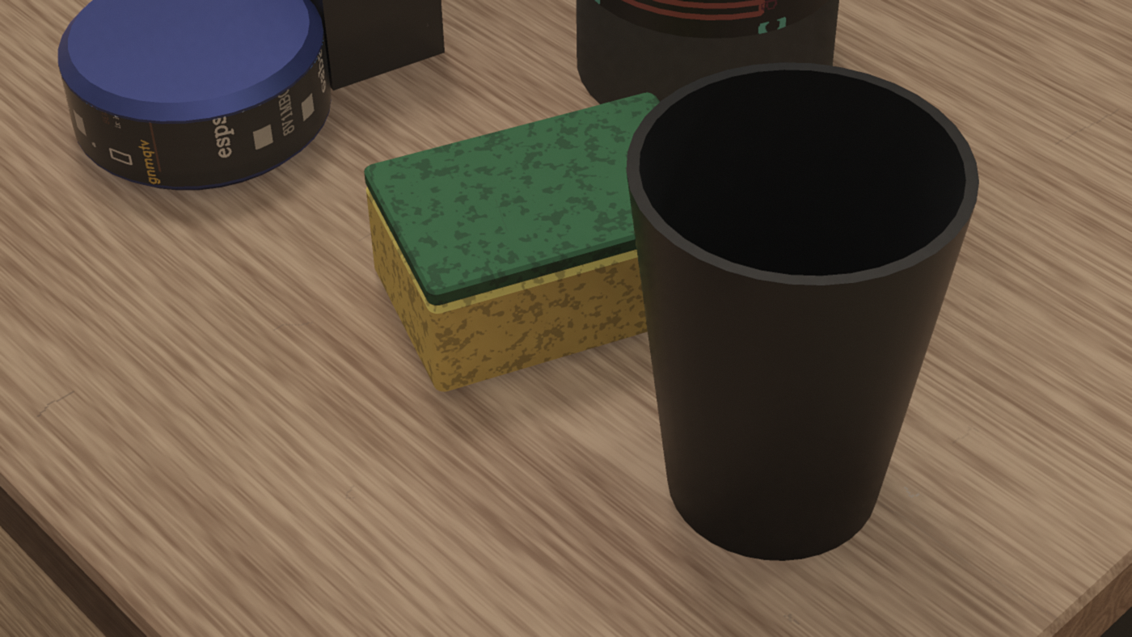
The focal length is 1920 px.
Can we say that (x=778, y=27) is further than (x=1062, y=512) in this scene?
Yes

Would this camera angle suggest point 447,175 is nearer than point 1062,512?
No

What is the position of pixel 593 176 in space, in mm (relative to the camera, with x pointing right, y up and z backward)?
(8, 41, -552)

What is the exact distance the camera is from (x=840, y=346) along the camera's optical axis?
434mm

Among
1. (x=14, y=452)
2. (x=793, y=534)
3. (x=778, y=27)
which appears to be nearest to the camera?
(x=793, y=534)

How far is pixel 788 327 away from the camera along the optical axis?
428 mm

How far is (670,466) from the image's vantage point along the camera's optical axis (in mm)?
502

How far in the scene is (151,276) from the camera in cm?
58.4

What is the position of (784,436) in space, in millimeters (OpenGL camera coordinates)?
(52, -28, -459)

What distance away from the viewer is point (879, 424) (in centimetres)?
46.7

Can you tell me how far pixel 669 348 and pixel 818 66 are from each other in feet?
0.264

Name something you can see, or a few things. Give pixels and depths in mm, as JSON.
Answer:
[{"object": "can", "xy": [195, 87], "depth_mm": 594}]

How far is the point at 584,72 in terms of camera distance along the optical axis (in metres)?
0.646

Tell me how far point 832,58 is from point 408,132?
0.144 meters

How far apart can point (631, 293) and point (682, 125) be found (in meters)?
0.088

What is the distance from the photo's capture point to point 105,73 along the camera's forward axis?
0.600m

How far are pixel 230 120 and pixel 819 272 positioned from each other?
0.646ft

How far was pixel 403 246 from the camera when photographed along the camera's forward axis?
53.2 centimetres
